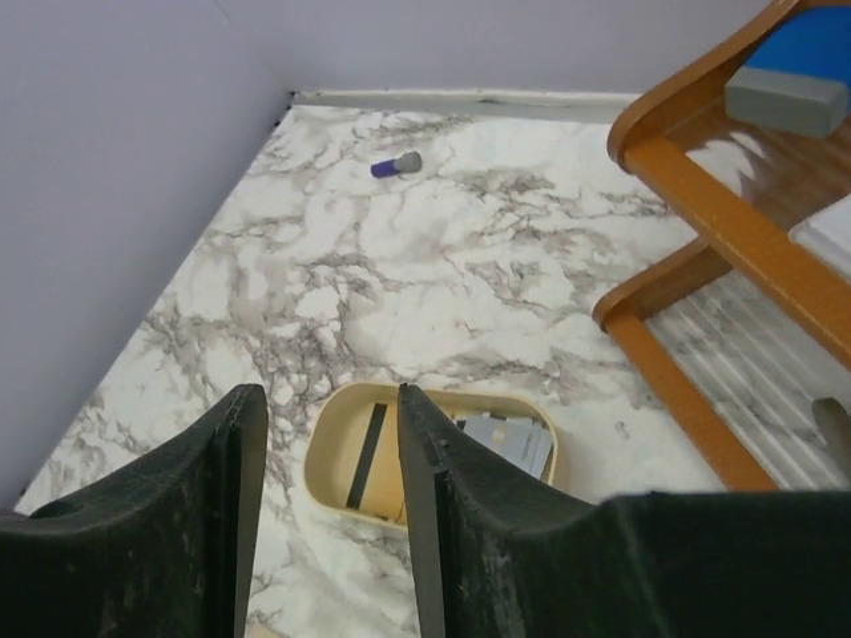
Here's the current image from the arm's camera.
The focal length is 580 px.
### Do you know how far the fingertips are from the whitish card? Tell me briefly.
Distance from the claw tips to the whitish card is estimated at 277 mm.

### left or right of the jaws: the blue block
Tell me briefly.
In the photo, the blue block is found to the right of the gripper.

